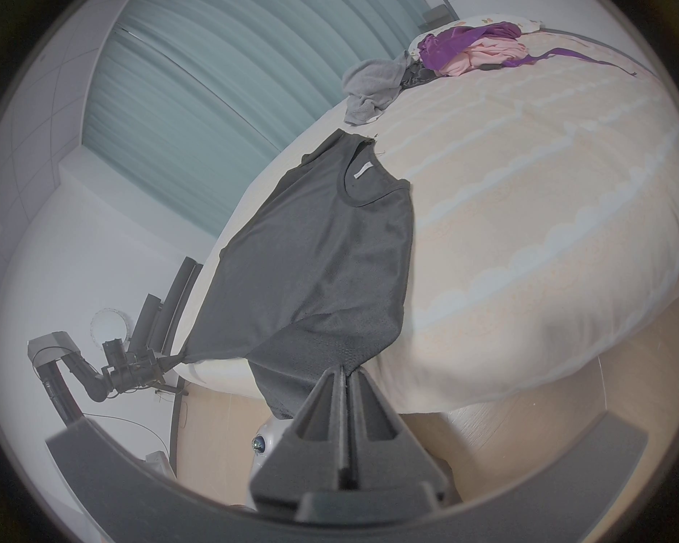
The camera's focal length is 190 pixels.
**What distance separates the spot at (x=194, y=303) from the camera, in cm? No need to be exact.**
approximately 65cm

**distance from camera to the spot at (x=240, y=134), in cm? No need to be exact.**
approximately 133cm

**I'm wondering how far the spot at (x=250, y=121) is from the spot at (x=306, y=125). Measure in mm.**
approximately 492mm

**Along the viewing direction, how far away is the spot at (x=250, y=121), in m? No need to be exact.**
approximately 1.25m

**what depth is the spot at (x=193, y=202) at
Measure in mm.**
approximately 1879mm

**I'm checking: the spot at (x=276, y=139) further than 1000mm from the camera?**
yes

